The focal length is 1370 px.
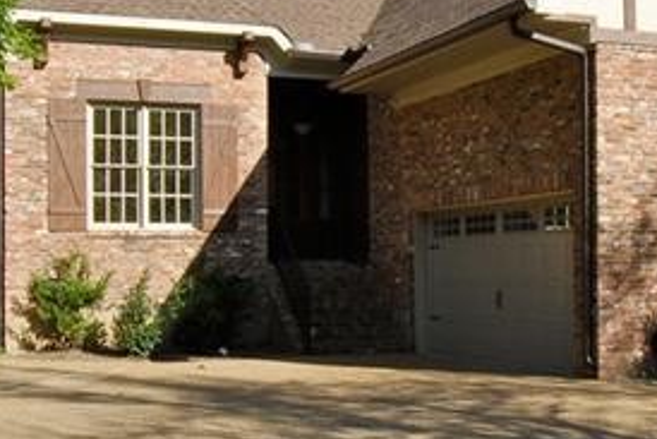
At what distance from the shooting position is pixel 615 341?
14230mm

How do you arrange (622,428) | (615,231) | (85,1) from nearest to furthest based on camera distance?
(622,428) → (615,231) → (85,1)

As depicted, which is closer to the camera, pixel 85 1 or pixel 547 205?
pixel 547 205

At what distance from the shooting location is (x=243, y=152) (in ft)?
63.7

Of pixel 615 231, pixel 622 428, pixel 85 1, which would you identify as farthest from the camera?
pixel 85 1

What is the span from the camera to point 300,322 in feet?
63.3

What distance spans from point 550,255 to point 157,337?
5532mm

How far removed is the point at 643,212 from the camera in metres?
14.4

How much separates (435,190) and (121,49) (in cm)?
467

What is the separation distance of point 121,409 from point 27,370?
13.2 feet

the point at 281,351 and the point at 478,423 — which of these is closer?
the point at 478,423

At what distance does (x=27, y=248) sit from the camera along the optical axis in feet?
60.5

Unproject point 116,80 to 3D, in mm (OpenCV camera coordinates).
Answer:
(-2825, -1875, 18804)

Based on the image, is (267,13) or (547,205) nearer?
(547,205)

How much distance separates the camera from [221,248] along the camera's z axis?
19232mm

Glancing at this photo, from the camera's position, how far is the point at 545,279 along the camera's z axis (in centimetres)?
1585

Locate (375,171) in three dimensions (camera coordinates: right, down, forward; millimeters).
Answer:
(685, -701, 20167)

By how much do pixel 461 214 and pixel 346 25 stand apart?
463 cm

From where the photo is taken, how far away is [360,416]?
11.9 meters

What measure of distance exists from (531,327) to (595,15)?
3.97 metres

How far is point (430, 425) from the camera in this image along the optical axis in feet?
36.9

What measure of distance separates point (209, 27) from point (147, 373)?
201 inches

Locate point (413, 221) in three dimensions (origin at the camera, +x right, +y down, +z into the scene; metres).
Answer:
(1.17, 0.03, 18.91)
